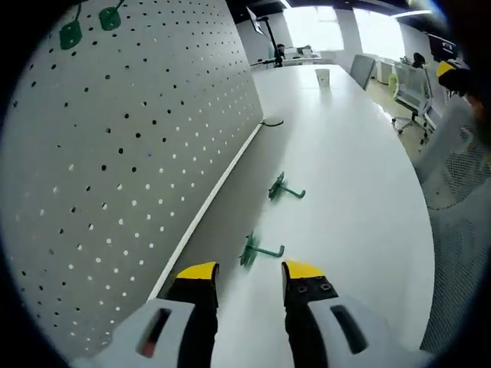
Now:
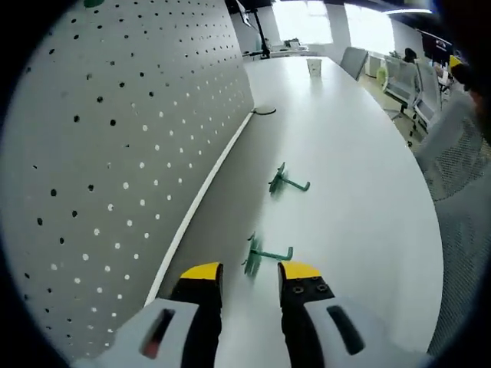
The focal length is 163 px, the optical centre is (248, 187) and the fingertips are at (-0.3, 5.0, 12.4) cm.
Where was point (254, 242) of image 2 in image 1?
[252, 240]
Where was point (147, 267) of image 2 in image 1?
[151, 270]
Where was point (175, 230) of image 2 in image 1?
[179, 239]
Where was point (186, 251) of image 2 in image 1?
[188, 255]
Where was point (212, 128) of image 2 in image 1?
[222, 139]
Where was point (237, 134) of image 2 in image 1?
[245, 146]
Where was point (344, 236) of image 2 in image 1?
[335, 239]
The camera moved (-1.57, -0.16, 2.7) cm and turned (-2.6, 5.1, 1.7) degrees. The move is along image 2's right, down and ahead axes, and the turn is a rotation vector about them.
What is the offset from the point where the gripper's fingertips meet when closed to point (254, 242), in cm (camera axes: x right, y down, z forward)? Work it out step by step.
In image 1: (252, 240)
Lens distortion: small
Corrected for the turn = (252, 240) rotated by (2.6, -5.1, -1.7) degrees = (239, 232)
Parallax in x = 239 - 254 = -15 px
Pixels from centre = 239 - 248 = -9 px
Depth = (focal length * move right - pixels from centre * move ahead) / parallax = (163 * (-1.57) - (-9) * 2.7) / (-15) = (-255.91 - (-24.3)) / (-15) = -231.61 / (-15) = 15.4 cm
Right of the camera ~ 0.6 cm
Down from the camera ~ 5.5 cm
Offset = (right, down, depth) - fingertips = (0.6, 5.5, 15.4) - (-0.3, 5.0, 12.4) = (0.9, 0.5, 3.0) cm
If I closed now, would that point be between the fingertips? no
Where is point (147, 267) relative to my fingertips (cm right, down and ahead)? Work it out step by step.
In image 1: (151, 270)
Lens distortion: too large to triangulate
Estimated depth ~ 13.6 cm
Right of the camera ~ -10.9 cm
Down from the camera ~ 8.6 cm
Offset = (right, down, depth) - fingertips = (-10.9, 8.6, 13.6) - (-0.3, 5.0, 12.4) = (-10.6, 3.6, 1.2) cm
If I closed now, would that point be between the fingertips? no
